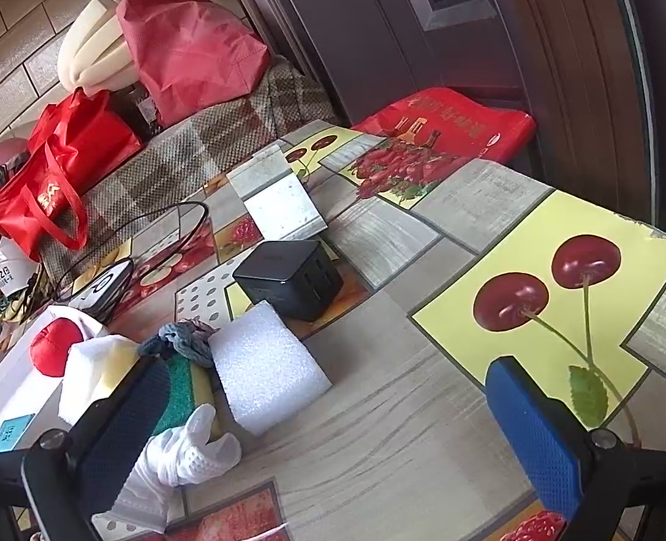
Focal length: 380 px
how far away is point (233, 253) from the camera in this shot
Answer in centimetres. Format: JSON

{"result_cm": 38.3}

Next: depth of point (435, 83) minus depth of point (424, 181). Answer in centimetres. Format: JSON

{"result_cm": 38.4}

Measure the straight-line distance from point (233, 253) to point (424, 181). Answer in centimetres. Format: JSON

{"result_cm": 20.6}

How much distance separates the camera from point (612, 465)? Answer in centimetres. Format: JSON

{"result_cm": 5.5}

Can you see whether point (396, 338) or point (439, 440) is farther from the camera? Format: JSON

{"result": "point (396, 338)"}

What depth would a depth sensor at the camera report for point (319, 280)? Answer in centimetres. Format: JSON

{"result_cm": 24.2}

